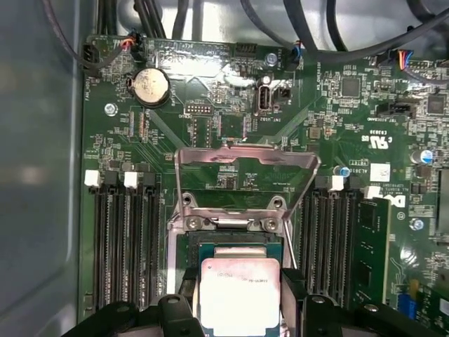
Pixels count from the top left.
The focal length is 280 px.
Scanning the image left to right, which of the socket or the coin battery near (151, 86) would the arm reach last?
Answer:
The socket
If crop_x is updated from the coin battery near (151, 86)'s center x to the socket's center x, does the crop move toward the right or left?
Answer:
Right
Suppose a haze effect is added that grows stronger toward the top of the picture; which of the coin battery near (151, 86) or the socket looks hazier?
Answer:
The coin battery
